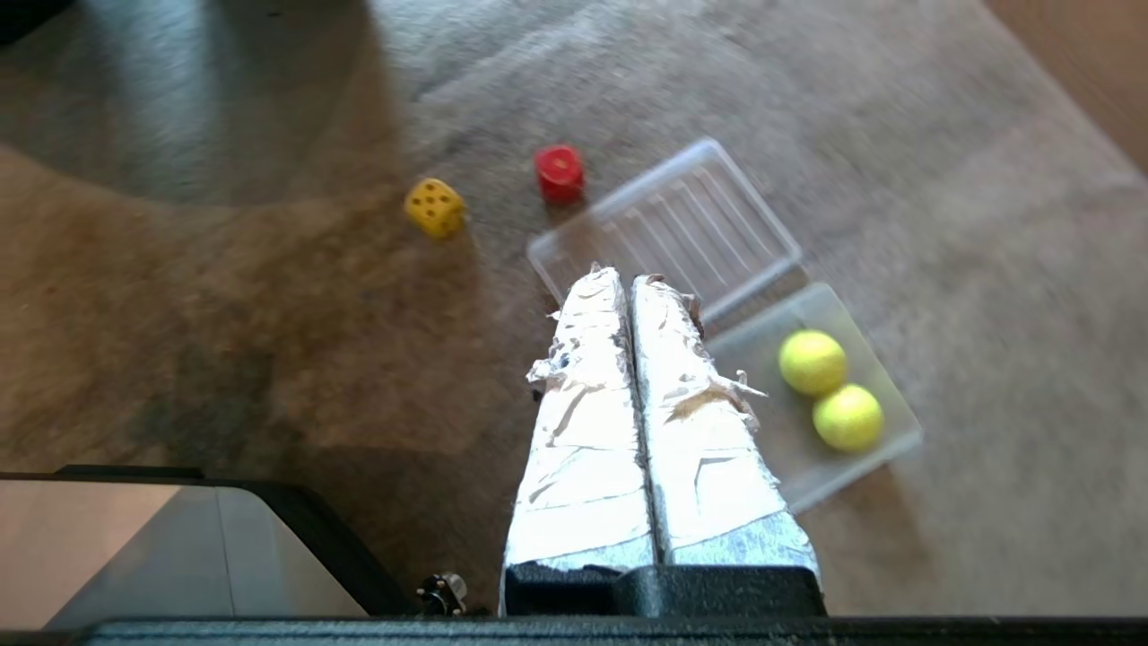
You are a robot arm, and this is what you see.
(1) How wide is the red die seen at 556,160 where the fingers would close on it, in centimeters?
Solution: 5.0 centimeters
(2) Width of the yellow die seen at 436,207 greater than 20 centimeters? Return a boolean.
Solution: false
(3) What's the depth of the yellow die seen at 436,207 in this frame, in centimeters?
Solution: 63.8 centimeters
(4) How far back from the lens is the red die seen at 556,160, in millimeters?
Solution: 653 millimeters
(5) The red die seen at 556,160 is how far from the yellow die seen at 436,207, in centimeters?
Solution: 14.4 centimeters
